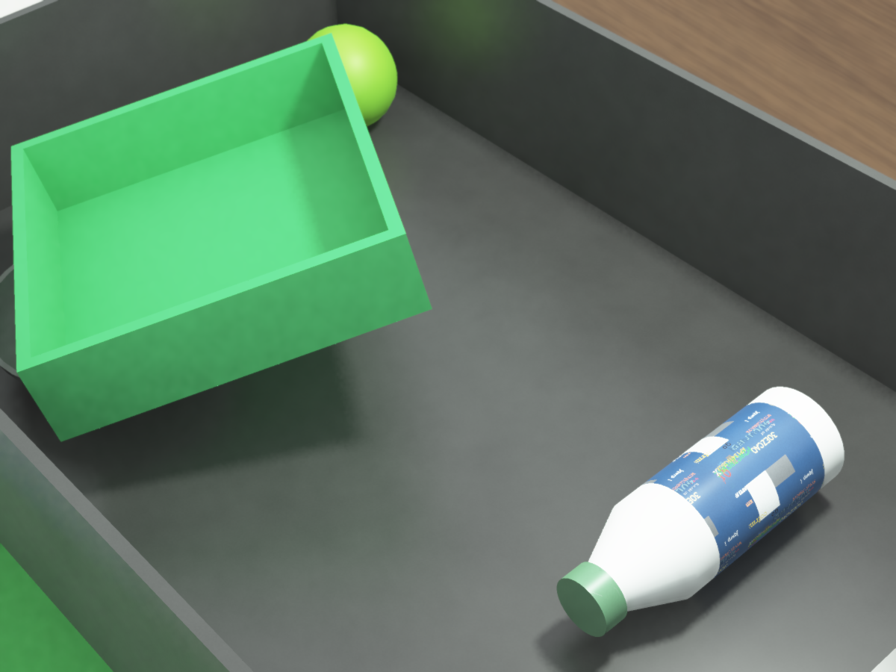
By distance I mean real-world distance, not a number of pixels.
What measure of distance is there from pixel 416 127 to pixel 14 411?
325mm

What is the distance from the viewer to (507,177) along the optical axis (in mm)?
911

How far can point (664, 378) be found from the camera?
2.556 feet

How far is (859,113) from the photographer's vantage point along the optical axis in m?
1.878

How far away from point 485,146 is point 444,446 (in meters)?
0.259

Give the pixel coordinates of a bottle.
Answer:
(705, 509)

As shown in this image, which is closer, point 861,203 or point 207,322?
point 207,322

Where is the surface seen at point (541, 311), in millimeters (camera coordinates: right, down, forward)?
(52, -13, 820)

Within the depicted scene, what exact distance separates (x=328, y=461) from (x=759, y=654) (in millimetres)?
230

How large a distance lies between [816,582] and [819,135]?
4.488 ft

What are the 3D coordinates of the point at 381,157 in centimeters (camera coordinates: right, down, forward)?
(-4.2, -11.2, 92.8)

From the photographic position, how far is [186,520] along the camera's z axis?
71.4 centimetres

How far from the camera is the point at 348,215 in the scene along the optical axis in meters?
0.763

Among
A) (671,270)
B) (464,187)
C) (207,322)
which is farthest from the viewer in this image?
(464,187)

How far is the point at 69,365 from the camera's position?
2.197 feet

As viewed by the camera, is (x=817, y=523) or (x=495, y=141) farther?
(x=495, y=141)

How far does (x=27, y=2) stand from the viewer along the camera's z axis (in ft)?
9.294

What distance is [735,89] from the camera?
205.2cm
